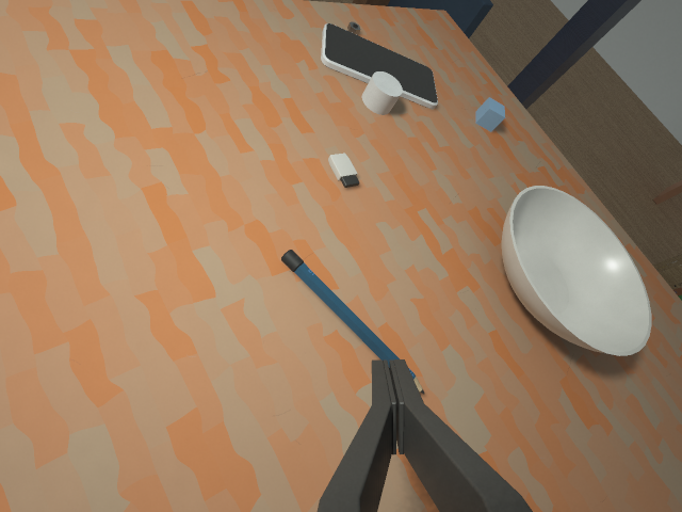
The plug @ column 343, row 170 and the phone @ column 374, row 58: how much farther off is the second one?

roughly 3.7 inches

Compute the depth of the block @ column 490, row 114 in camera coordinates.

roughly 16.8 inches

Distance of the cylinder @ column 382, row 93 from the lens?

roughly 13.8 inches

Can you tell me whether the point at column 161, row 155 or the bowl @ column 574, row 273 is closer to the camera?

the point at column 161, row 155

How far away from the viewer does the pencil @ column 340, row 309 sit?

roughly 9.5 inches

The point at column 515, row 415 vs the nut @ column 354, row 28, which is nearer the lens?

the point at column 515, row 415

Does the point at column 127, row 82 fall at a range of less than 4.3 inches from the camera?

no

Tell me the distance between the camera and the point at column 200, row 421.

roughly 7.5 inches

